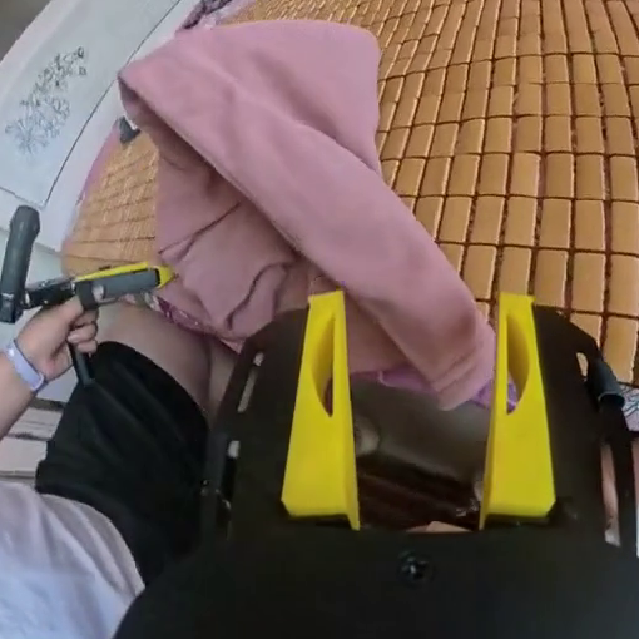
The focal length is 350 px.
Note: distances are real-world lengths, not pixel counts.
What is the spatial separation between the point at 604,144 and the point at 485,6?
253 mm

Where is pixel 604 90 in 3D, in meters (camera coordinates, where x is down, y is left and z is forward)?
(-0.180, -0.209, 0.171)

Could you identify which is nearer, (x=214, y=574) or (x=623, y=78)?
(x=214, y=574)

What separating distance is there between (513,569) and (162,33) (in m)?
1.71

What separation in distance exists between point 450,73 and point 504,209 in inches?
6.64

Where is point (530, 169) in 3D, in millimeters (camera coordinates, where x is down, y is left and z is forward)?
(-106, -143, 198)

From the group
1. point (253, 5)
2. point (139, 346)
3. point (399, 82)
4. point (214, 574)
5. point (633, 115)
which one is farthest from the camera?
point (253, 5)

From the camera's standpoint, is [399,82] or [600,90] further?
[399,82]

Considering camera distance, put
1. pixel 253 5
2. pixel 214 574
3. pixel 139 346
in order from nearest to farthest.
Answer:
pixel 214 574 → pixel 139 346 → pixel 253 5

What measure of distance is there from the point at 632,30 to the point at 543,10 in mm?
98

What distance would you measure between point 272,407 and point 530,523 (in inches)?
2.40

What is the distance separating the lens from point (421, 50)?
11.76 inches

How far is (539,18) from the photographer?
0.711 ft

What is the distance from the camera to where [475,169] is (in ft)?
0.74

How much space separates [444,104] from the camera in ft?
0.85

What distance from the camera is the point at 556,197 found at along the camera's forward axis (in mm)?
185

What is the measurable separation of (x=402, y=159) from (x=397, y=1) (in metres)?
0.32

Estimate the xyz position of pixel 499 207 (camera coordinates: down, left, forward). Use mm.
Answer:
(-77, -120, 208)

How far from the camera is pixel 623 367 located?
0.14m

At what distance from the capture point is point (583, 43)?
18.4 centimetres

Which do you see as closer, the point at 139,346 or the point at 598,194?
the point at 598,194

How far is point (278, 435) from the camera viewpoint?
0.254 feet

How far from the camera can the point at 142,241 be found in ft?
1.78
